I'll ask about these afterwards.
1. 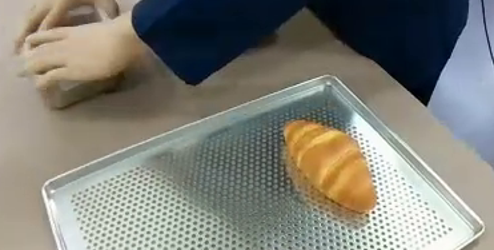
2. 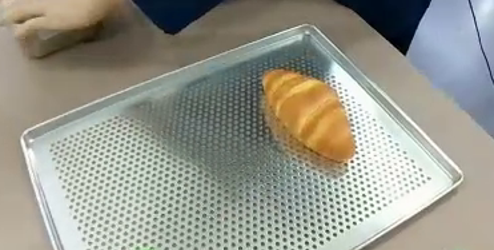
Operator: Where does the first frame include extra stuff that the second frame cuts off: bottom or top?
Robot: top
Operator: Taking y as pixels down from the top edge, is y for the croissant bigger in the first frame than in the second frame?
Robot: yes
